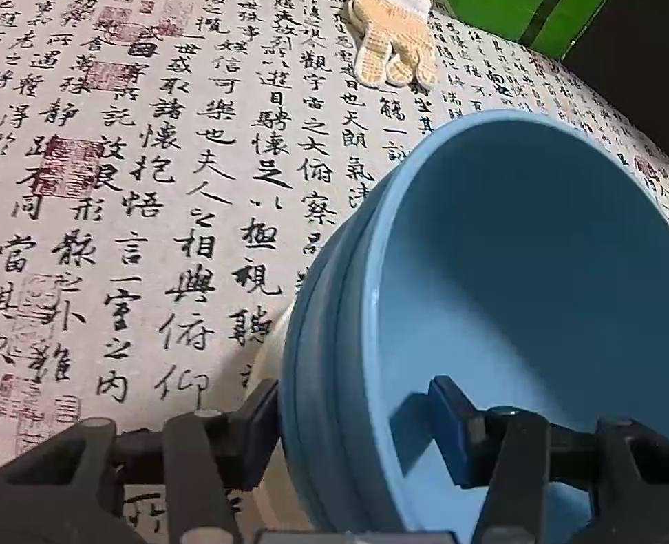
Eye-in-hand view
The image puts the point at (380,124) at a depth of 400 mm.
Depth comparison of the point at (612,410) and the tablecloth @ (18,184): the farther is the tablecloth @ (18,184).
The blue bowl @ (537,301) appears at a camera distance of 183 mm.
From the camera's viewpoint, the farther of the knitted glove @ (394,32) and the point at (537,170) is the knitted glove @ (394,32).
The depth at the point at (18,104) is 291 mm.
